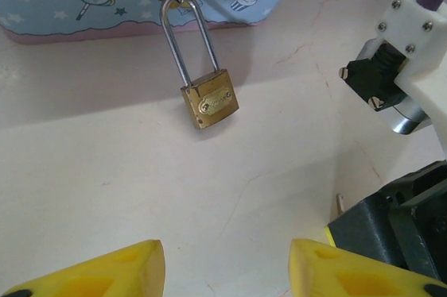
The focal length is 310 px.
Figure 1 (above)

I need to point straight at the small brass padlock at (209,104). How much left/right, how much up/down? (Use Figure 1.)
0.4 in to the left and 0.4 in up to line up with the small brass padlock at (209,104).
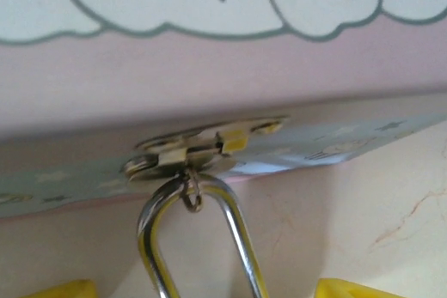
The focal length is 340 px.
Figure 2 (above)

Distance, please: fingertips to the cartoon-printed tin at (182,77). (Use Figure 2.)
Distance is 2.8 in.
